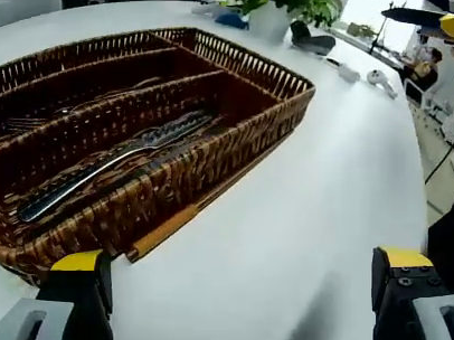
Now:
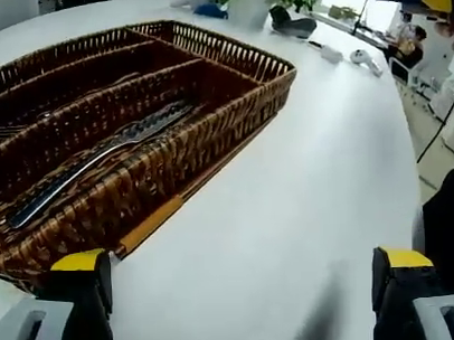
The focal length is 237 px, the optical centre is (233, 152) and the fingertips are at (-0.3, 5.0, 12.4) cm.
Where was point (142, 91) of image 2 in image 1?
[163, 97]
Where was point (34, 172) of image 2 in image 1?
[49, 168]
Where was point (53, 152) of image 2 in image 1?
[70, 150]
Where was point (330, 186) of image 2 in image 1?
[341, 204]
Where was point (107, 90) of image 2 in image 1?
[129, 93]
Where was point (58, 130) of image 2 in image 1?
[77, 127]
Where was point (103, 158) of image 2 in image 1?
[120, 160]
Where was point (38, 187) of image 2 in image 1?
[52, 183]
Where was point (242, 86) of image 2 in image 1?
[262, 102]
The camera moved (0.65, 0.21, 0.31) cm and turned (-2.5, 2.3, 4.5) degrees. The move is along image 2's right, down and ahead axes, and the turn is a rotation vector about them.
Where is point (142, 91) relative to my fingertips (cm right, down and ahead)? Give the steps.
In image 1: (163, 97)
Lens distortion: small
With the camera's turn undone = (163, 97) rotated by (2.5, -2.3, -4.5) degrees = (147, 91)
Disparity in x = 147 − 142 = 5 px, too small to triangulate
Depth ≈ 20.1 cm
Right of the camera ≈ -8.4 cm
Down from the camera ≈ -5.7 cm
Offset = (right, down, depth) − fingertips = (-8.4, -5.7, 20.1) − (-0.3, 5.0, 12.4) = (-8.1, -10.7, 7.7) cm
Would the fingertips close on that exact spot? no
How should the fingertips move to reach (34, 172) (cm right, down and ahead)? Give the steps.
In image 1: (49, 168)
Lens distortion: too large to triangulate
Depth ≈ 13.4 cm
Right of the camera ≈ -15.5 cm
Down from the camera ≈ 1.5 cm
Offset = (right, down, depth) − fingertips = (-15.5, 1.5, 13.4) − (-0.3, 5.0, 12.4) = (-15.2, -3.5, 1.0) cm
Would the fingertips close on that exact spot? no
